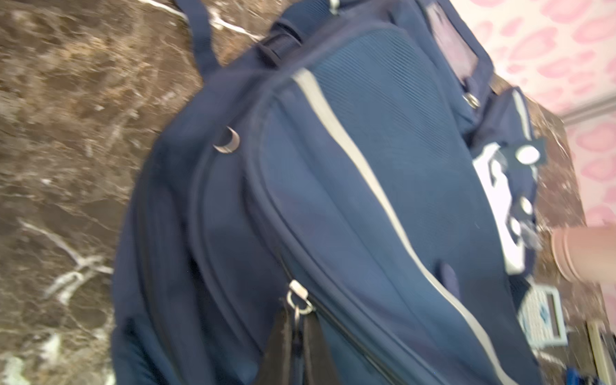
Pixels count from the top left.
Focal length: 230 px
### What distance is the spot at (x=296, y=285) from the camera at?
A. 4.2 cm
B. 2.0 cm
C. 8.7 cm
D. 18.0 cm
C. 8.7 cm

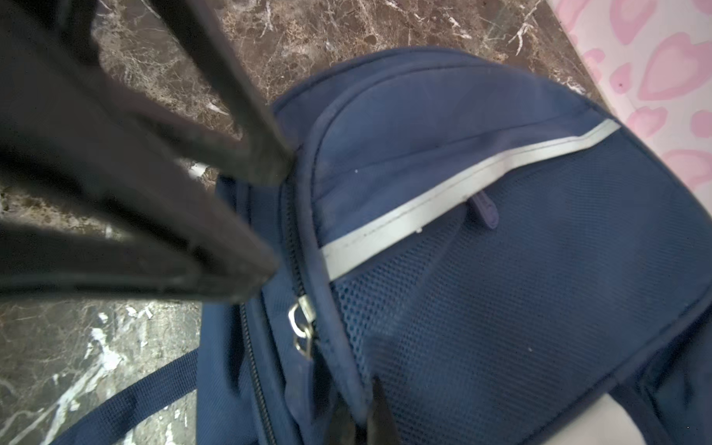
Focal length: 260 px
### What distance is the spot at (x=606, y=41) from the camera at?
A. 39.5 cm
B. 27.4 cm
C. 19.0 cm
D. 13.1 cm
A. 39.5 cm

